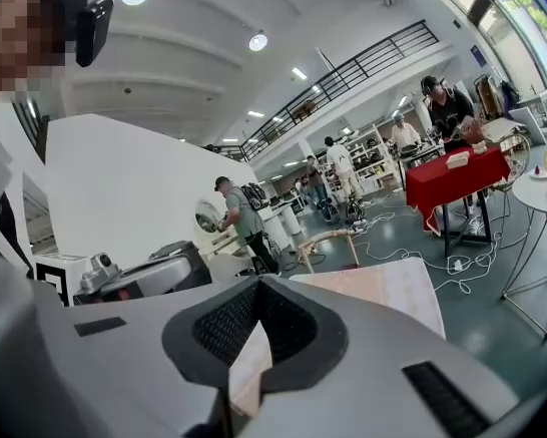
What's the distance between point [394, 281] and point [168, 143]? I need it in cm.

Just about 343.7 centimetres.

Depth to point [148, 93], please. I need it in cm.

It's 322.8 centimetres away.

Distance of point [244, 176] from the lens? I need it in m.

Roughly 3.576 metres from the viewpoint.

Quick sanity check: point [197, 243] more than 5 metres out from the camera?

Nope

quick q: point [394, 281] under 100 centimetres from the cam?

Yep

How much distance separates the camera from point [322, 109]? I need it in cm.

Roughly 363.7 centimetres.

